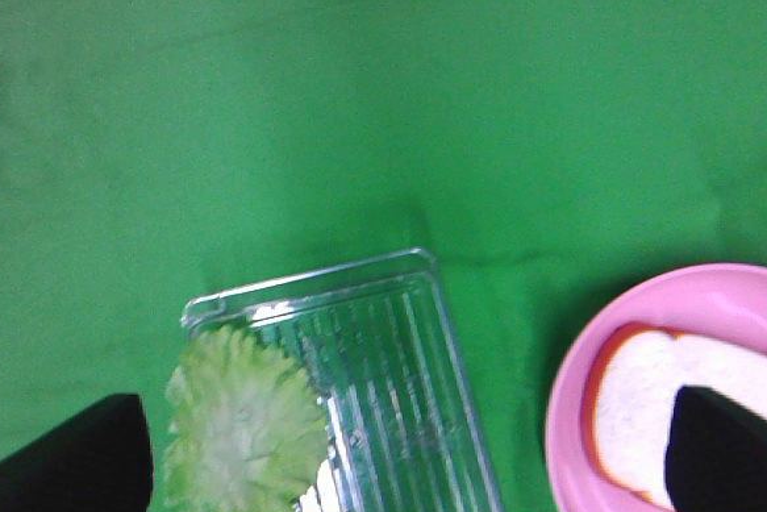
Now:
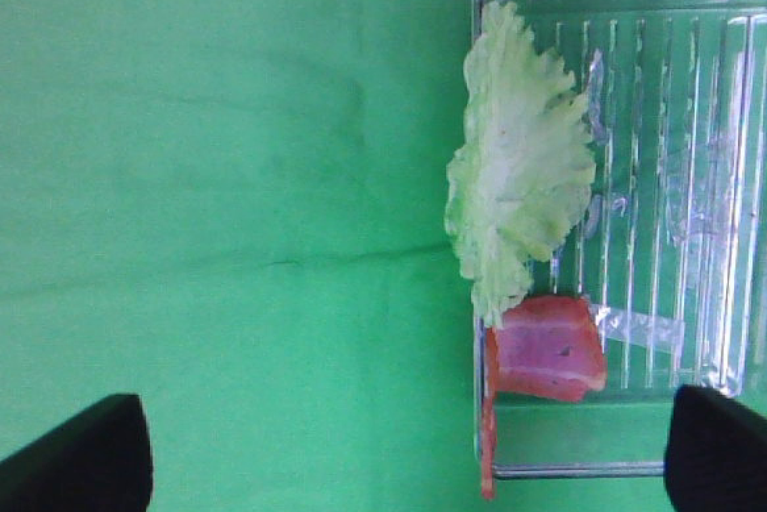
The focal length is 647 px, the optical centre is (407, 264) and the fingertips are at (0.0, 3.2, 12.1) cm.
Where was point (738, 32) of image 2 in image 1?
[400, 304]
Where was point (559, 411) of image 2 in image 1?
out of view
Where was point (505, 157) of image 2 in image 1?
[247, 427]
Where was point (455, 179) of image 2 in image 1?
[170, 467]
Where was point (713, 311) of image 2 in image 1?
[446, 505]
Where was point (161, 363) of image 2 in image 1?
out of view
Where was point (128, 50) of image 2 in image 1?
out of view
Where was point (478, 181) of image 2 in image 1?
[204, 458]
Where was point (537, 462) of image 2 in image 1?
out of view
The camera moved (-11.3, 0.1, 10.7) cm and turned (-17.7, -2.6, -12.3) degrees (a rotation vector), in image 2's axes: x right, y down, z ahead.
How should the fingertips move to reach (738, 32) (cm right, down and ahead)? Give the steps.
Match in image 1: (400, 304)
Lens distortion: small
Without the rotation = (400, 304) rotated by (17.7, 2.6, 12.3) degrees = (443, 103)
Shift in x = 443 - 738 = -295 px
Pixels from centre = 443 - 407 = 36 px
Depth = (focal length · move right - pixels from centre · move ahead) / shift = (647 · (-11.3) - 36 · 10.7) / (-295) = (-7311.1 - 385.2) / (-295) = -7696.3 / (-295) = 26.1 cm
Right of the camera ≈ 13.2 cm
Down from the camera ≈ -9.3 cm
Offset = (right, down, depth) - fingertips = (13.2, -9.3, 26.1) - (0.0, 3.2, 12.1) = (13.2, -12.5, 14.0) cm
Is that point where the fingertips would close? no
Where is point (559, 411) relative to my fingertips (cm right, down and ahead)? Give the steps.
Match in image 1: out of view, so can't triangulate
Depth by eye ≈ 30.4 cm
Right of the camera = (x - centre x) · depth / focal length = (559 - 407) · 30.4 / 647 = 7.1 cm
Down from the camera = (y - centre y) · depth / focal length = (411 - 264) · 30.4 / 647 = 6.9 cm
Offset = (right, down, depth) - fingertips = (7.1, 6.9, 30.4) - (0.0, 3.2, 12.1) = (7.1, 3.7, 18.3) cm
Is that point where the fingertips would close? no
